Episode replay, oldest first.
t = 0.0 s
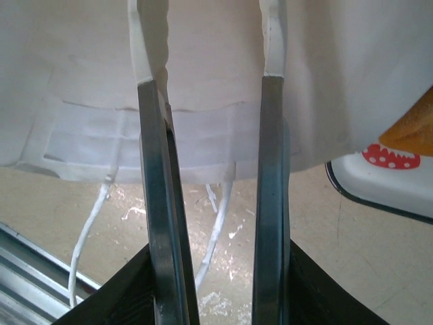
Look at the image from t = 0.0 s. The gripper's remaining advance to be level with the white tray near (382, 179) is 5.8 inches.
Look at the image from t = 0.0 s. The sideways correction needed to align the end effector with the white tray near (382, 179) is 6.1 inches right.
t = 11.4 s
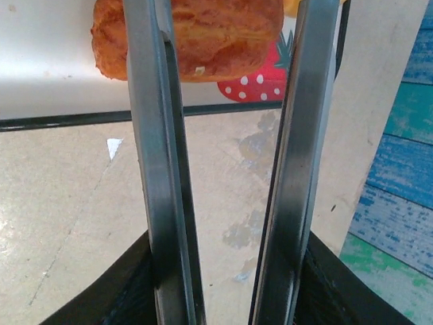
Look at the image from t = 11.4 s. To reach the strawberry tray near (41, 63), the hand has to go left.
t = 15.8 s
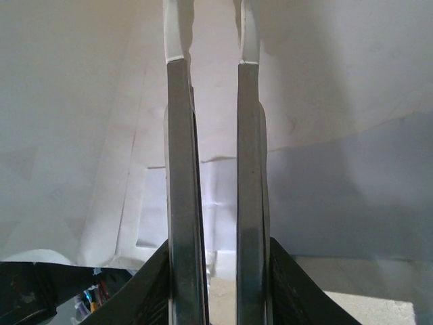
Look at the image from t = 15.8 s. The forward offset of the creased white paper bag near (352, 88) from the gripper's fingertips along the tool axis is 4.0 inches.
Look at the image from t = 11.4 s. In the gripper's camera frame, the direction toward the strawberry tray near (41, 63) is up.
